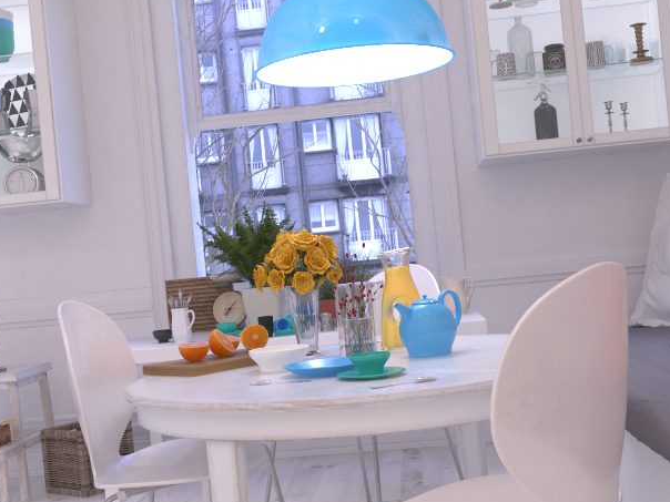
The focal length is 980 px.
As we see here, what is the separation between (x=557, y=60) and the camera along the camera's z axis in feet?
13.3

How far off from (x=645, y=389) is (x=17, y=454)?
2648 millimetres

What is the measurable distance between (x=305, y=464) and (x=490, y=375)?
2.47 m

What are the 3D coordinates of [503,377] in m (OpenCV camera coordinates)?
(0.23, 0.17, 1.36)

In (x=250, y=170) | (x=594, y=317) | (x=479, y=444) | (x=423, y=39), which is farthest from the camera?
(x=250, y=170)

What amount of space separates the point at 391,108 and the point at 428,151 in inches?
12.1

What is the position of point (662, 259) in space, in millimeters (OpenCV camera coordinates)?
(1354, 37, 4086)

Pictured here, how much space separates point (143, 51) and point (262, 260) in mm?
1312

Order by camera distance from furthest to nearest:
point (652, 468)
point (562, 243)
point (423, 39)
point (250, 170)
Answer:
point (250, 170) > point (562, 243) > point (423, 39) > point (652, 468)

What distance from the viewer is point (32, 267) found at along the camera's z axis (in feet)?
15.2

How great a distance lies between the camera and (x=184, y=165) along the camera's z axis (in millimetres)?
4609

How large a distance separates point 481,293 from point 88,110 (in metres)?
2.02

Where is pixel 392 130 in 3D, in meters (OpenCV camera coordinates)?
(0.45, -0.96, 7.83)

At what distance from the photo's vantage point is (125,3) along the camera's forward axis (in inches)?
180

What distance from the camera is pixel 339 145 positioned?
786 centimetres

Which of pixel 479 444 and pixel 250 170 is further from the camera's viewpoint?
pixel 250 170

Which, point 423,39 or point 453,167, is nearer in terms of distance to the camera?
point 423,39

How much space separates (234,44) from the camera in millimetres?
4701

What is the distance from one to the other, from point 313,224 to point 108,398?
549 centimetres

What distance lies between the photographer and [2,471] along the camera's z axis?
3852 mm

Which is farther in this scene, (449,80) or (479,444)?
(449,80)

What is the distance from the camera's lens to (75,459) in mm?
4065

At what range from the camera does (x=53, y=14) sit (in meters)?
4.32
